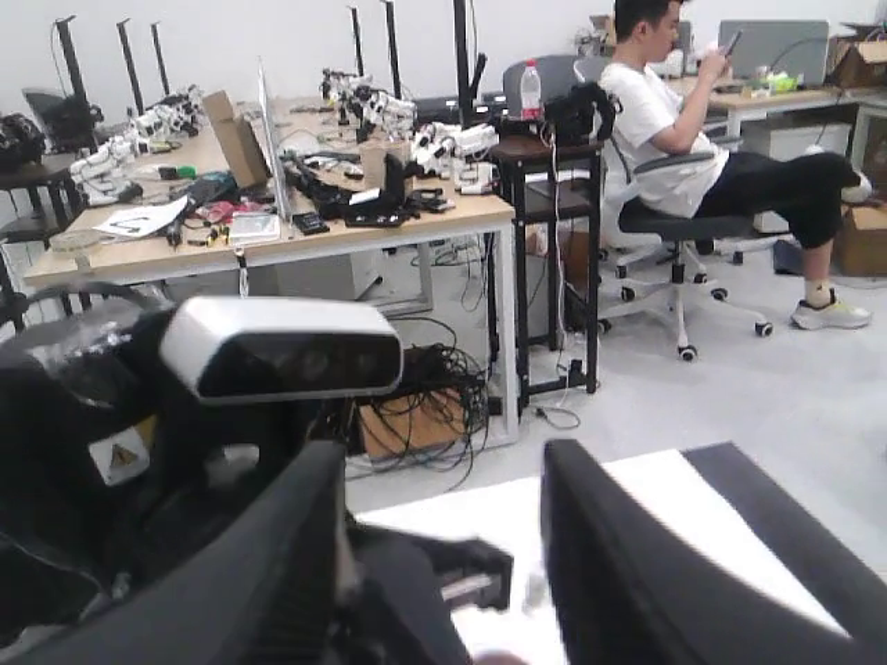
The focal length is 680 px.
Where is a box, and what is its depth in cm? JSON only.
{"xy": [236, 135], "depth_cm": 213.8}
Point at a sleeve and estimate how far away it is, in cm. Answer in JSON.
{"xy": [645, 117], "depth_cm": 219.8}
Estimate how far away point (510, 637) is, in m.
0.595
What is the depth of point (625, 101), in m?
2.207
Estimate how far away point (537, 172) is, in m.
2.025
